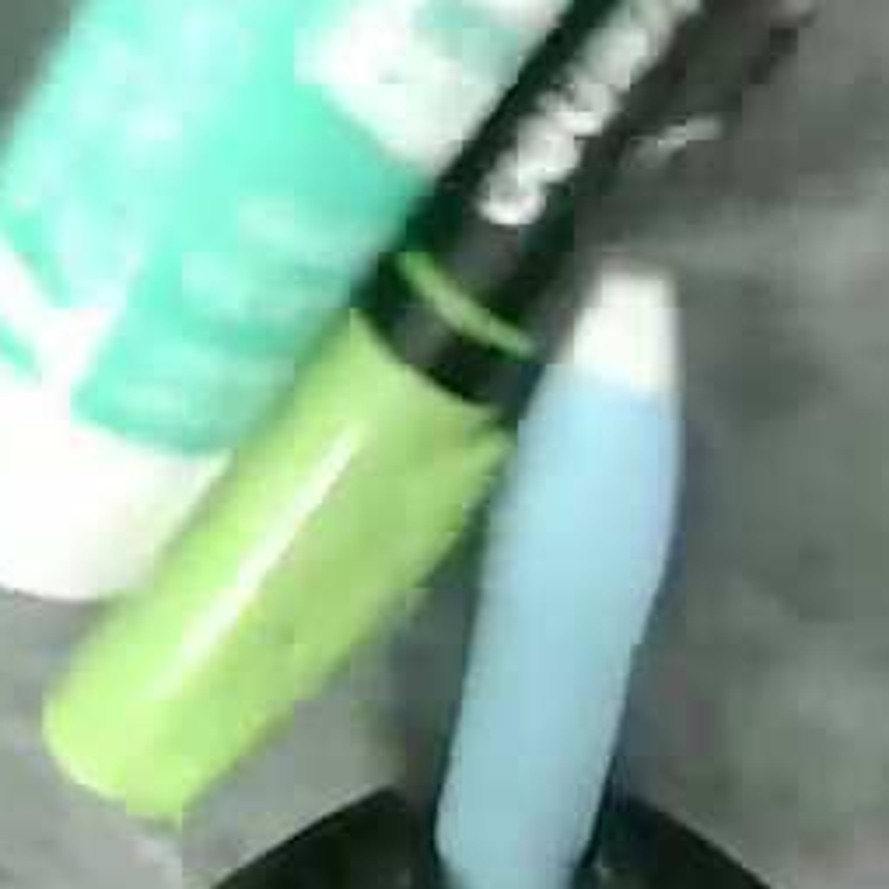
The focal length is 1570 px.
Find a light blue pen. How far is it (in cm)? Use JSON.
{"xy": [586, 509], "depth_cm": 10.3}
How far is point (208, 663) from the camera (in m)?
0.10
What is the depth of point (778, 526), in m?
0.11
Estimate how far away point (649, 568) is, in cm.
10.8
